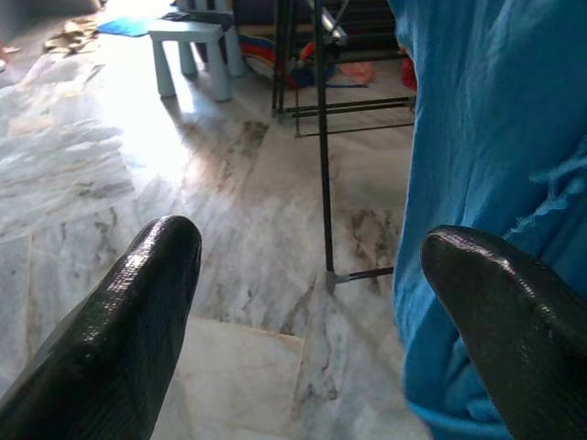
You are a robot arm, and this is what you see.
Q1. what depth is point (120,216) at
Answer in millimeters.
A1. Approximately 1098 millimeters

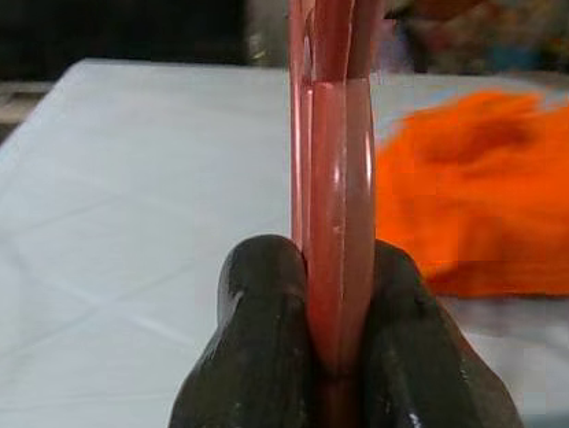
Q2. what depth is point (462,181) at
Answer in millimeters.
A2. Approximately 334 millimeters

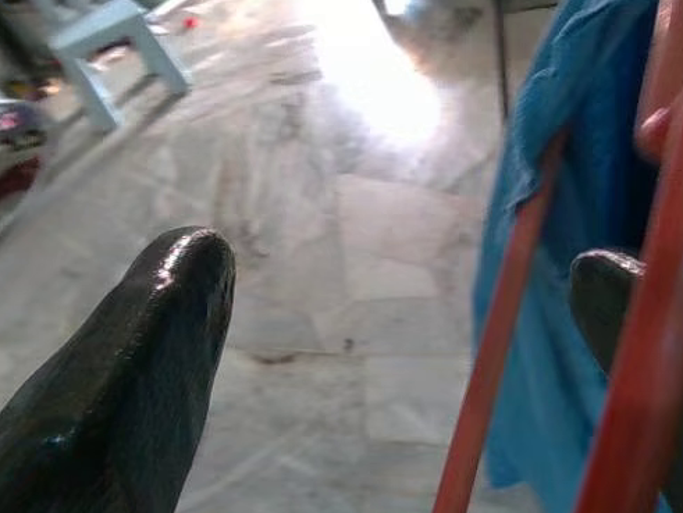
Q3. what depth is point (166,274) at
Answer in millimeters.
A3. Approximately 80 millimeters

